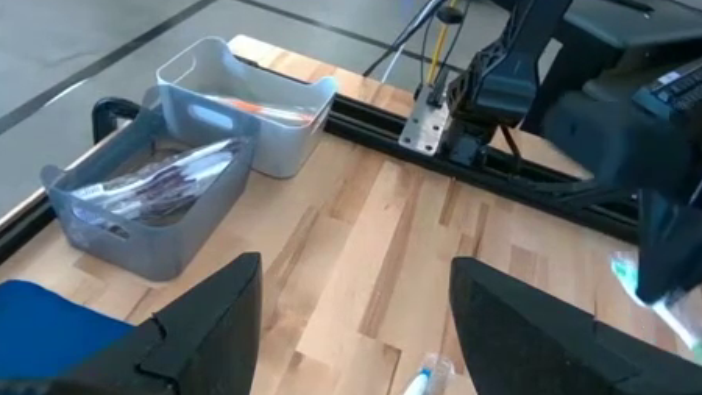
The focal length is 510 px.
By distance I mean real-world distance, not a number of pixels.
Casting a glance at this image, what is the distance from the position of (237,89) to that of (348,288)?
1.094 feet

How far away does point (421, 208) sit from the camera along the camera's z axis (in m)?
0.613

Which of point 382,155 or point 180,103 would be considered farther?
point 382,155

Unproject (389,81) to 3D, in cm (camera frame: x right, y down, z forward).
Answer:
(18.5, -57.9, 254.2)

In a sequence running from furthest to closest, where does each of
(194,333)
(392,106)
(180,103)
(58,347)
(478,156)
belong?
(392,106) → (478,156) → (180,103) → (58,347) → (194,333)

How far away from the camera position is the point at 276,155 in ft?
1.874

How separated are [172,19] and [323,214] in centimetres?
236.1

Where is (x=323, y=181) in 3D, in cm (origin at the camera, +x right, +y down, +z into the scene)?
(-3.4, -1.9, 61.1)

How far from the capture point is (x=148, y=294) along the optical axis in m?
0.444

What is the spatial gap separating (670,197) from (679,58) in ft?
2.559

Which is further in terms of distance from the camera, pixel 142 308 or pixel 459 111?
pixel 459 111

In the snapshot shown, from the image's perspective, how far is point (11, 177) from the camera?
61.76 inches

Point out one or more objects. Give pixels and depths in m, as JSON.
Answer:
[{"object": "grey bin", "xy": [144, 191], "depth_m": 0.484}]

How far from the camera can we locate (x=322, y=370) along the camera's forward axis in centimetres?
42.9

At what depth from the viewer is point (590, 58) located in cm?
82.2

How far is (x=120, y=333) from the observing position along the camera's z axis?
409 mm

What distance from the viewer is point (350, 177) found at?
2.057 feet

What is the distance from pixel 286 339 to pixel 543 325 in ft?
1.287
